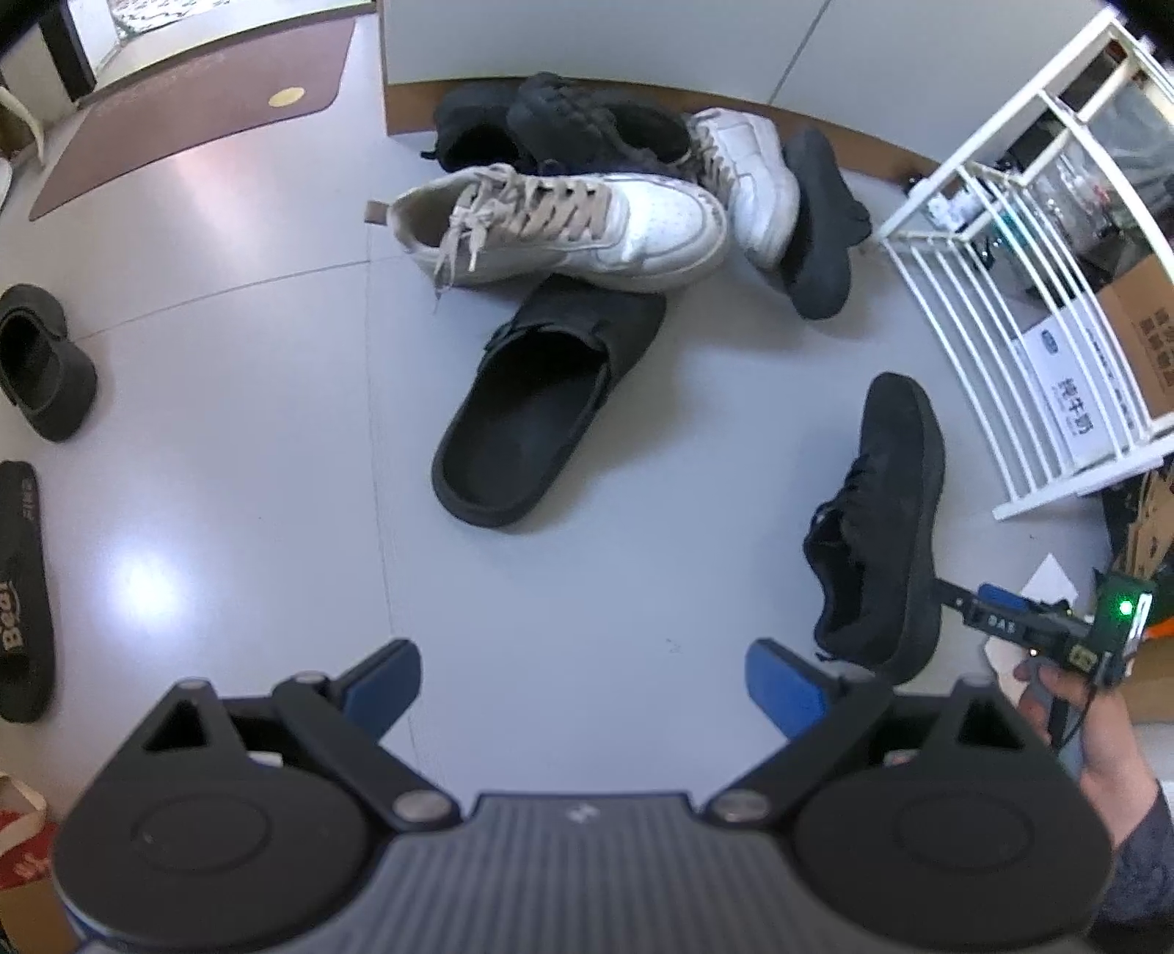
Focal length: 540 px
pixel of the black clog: <544, 412>
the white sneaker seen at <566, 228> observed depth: 366 mm
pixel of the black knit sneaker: <881, 514>
